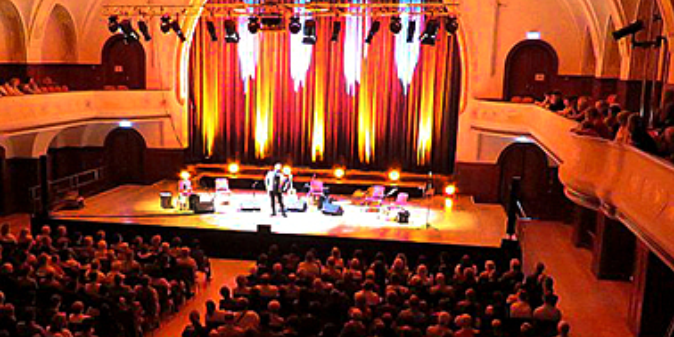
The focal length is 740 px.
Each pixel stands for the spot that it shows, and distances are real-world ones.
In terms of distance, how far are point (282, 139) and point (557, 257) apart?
1150cm

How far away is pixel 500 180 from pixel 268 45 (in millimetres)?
9009

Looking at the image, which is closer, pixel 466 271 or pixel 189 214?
pixel 466 271

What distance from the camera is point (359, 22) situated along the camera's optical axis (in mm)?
25129

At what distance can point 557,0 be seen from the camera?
22605 millimetres

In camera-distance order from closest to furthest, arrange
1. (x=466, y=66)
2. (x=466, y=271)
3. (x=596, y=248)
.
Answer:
(x=466, y=271) → (x=596, y=248) → (x=466, y=66)

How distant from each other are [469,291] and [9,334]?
6.60 m

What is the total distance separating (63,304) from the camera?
11.7 meters

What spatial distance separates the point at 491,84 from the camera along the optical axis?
23.3m

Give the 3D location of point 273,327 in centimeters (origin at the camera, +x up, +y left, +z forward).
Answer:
(-217, 87, 1002)

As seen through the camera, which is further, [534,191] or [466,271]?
[534,191]

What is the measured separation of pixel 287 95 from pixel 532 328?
56.4ft

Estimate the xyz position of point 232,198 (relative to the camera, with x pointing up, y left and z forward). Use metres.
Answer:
(-0.93, 3.22, 22.68)

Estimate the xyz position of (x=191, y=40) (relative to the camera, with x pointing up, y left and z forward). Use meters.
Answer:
(4.46, 5.08, 25.91)

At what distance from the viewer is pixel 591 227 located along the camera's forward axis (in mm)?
18427

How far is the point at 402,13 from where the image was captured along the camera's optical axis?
2422 cm

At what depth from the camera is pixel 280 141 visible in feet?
85.7

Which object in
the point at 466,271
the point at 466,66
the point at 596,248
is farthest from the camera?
the point at 466,66

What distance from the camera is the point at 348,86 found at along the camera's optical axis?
25.5 meters

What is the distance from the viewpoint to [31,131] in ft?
65.6

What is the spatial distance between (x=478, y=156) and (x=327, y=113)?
17.8 feet

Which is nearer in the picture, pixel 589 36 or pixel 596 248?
pixel 596 248

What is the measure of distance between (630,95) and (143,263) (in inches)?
440
